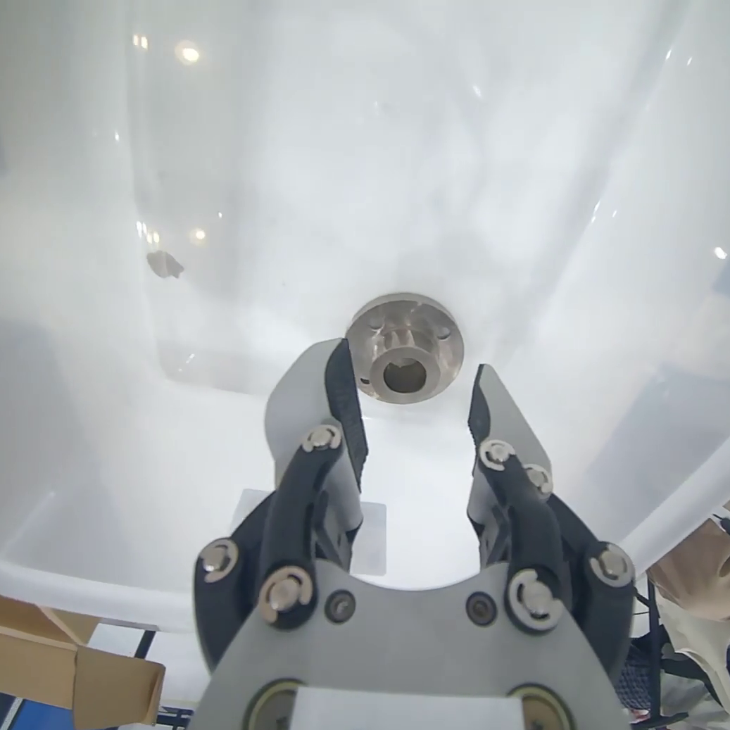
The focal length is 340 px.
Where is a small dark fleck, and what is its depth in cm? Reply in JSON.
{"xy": [164, 264], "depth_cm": 13.2}
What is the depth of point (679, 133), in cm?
11.5
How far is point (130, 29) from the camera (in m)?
0.091
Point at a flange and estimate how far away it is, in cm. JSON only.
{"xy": [404, 348], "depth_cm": 13.8}
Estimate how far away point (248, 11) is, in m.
0.092
